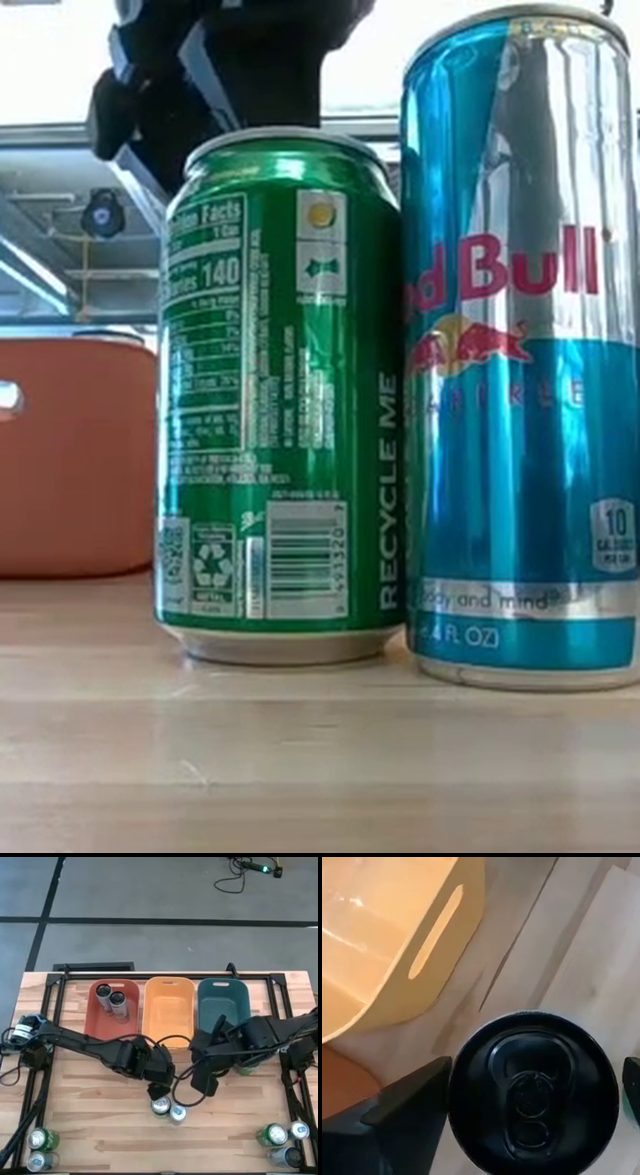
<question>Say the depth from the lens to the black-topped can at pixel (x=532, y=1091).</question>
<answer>About 9.0 cm.</answer>
